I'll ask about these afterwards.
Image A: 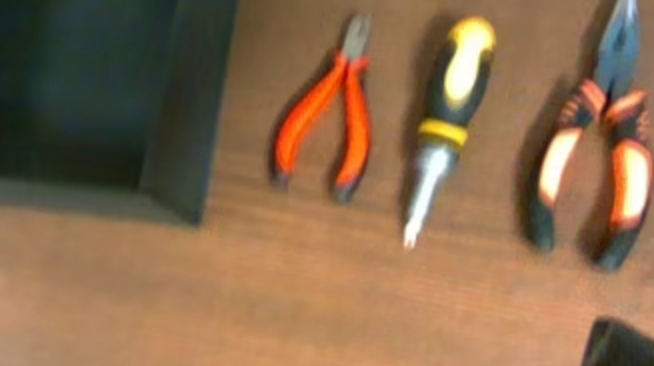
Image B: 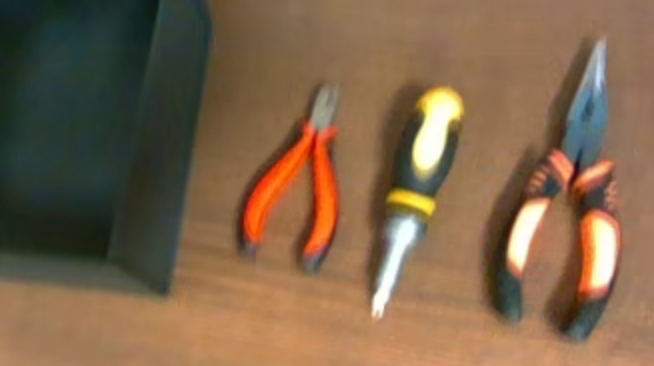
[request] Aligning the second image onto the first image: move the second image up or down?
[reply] up
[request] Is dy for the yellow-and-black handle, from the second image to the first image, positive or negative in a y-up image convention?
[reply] positive
